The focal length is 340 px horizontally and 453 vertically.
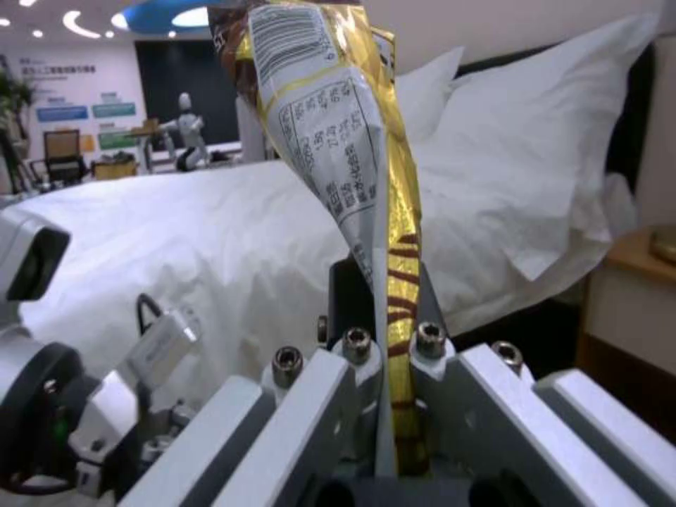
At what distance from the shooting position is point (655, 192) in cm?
101.5

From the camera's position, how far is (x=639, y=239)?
847mm

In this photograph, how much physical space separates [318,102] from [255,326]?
454mm

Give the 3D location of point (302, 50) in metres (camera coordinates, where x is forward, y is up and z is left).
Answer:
(0.135, 0.061, 0.015)

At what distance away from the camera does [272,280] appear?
56.2 cm

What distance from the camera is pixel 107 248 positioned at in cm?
62.6

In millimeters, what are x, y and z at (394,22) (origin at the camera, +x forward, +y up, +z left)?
(2001, 1030, -328)

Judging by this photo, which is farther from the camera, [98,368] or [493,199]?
[493,199]

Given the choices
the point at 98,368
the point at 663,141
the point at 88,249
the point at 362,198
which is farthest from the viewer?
the point at 663,141

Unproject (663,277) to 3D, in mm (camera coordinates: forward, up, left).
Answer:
(689, -33, -660)

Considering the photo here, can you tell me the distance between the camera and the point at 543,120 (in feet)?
3.320

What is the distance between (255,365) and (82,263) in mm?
328

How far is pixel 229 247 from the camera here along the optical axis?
56.6 cm

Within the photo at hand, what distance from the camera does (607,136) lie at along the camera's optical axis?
3.160 ft

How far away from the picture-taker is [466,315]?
0.726 meters

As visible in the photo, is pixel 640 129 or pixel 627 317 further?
pixel 640 129

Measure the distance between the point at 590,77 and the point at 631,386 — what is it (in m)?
0.672

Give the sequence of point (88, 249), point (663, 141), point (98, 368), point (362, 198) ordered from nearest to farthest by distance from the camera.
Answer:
point (362, 198) < point (98, 368) < point (88, 249) < point (663, 141)

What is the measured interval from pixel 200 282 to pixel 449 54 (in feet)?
4.902

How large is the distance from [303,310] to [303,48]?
0.465 metres

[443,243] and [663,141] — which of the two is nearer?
[443,243]

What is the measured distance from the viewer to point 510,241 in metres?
0.737

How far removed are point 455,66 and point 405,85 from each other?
25.0 centimetres
